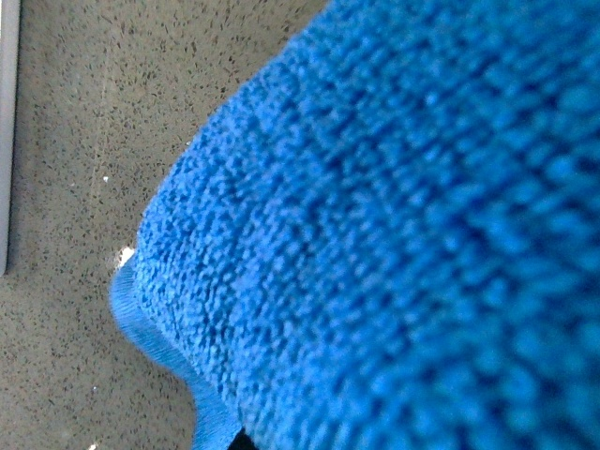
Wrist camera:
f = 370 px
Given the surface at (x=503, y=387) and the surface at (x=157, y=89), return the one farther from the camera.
The surface at (x=157, y=89) is the more distant one.
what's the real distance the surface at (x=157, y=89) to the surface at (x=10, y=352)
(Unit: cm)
I get 23.6 centimeters.
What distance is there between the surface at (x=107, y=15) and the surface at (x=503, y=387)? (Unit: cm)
Looks like 26.3 centimeters.
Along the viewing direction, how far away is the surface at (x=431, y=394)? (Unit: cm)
Somewhere near 6.5 centimeters.
